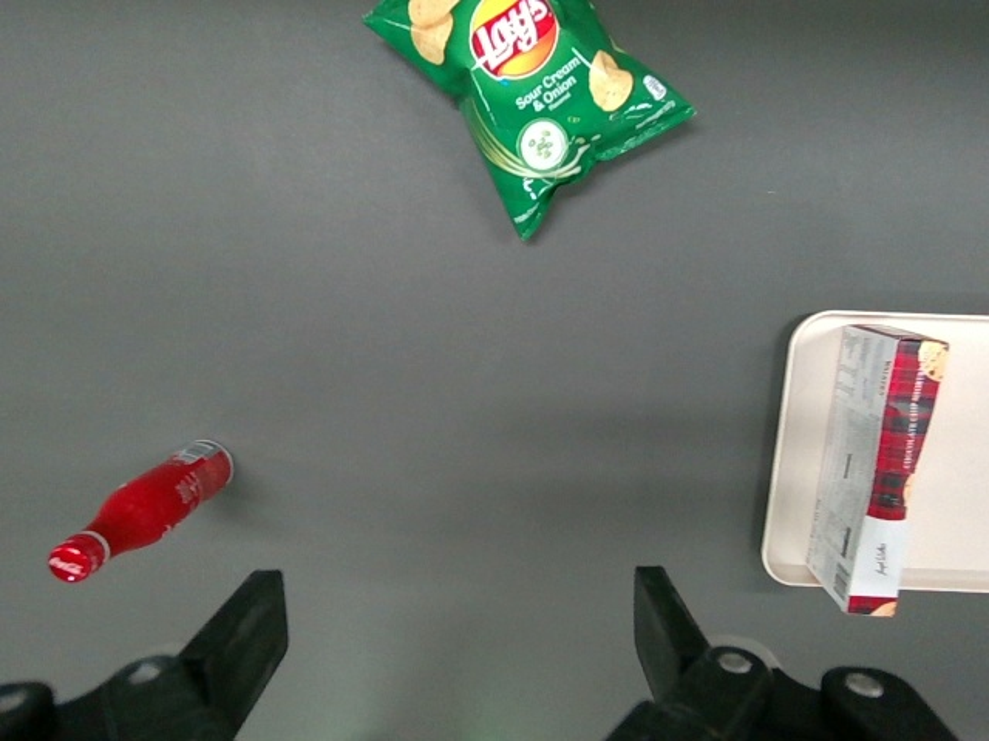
Measured from the fingertips, the box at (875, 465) is 0.44 m away.
Measured from the fingertips, the small red bottle is 0.37 m away.
